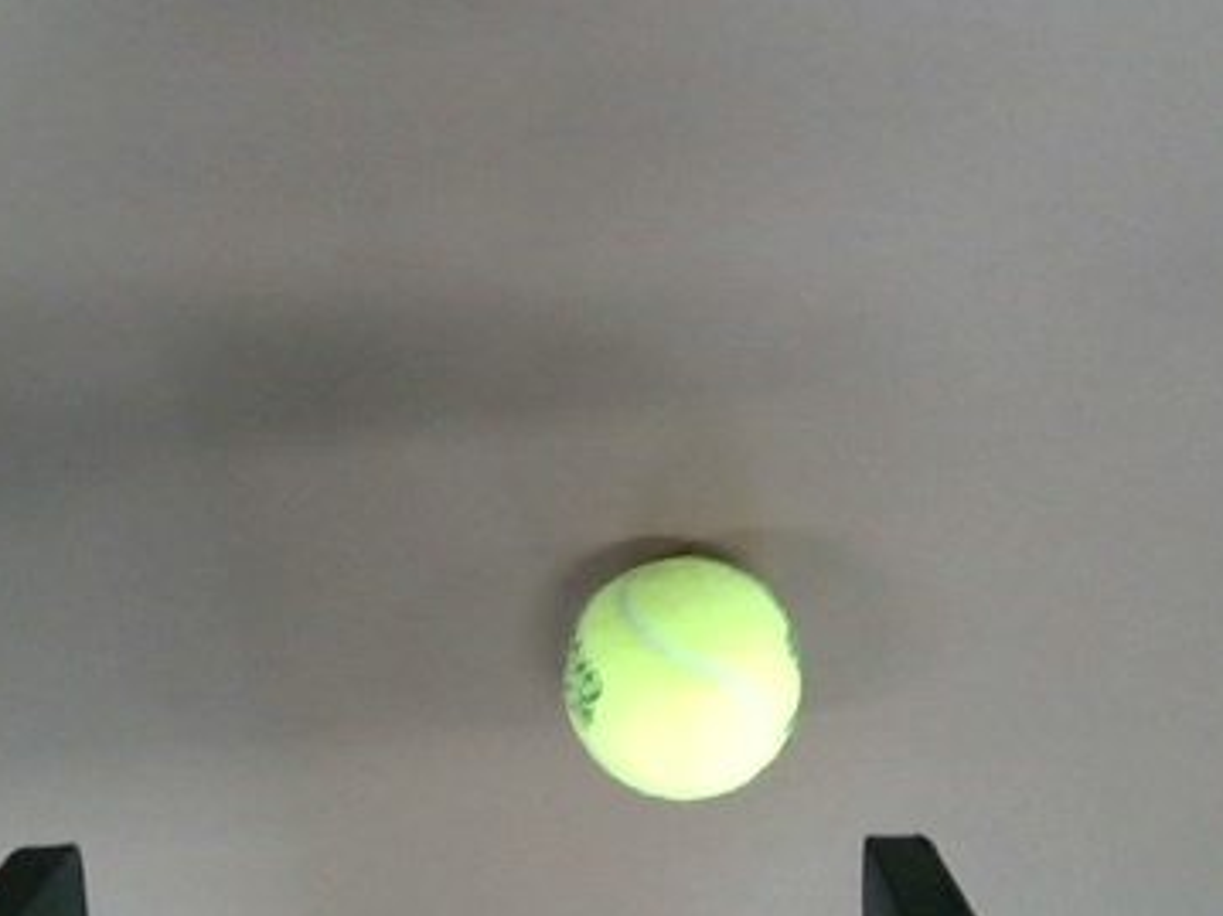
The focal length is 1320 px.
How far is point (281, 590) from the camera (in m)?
0.411
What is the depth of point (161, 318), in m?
0.374
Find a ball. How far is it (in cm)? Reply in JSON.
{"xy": [683, 672], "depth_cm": 35.0}
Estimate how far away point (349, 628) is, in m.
0.415
